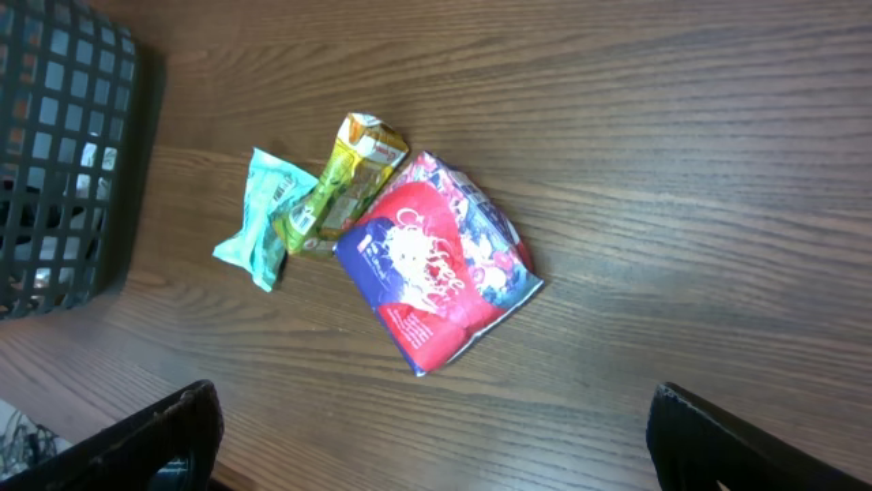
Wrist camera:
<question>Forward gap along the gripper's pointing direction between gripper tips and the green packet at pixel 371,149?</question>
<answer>about 295 millimetres</answer>
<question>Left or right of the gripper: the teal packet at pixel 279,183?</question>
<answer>left</answer>
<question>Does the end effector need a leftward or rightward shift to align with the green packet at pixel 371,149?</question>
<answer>left</answer>
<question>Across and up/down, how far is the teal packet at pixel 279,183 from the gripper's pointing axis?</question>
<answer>left: 155 millimetres, down: 58 millimetres</answer>
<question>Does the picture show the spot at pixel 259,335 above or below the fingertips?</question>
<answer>above</answer>
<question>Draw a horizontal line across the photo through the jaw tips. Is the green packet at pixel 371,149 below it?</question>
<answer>no</answer>
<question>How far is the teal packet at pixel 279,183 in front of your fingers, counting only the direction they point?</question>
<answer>about 354 millimetres</answer>
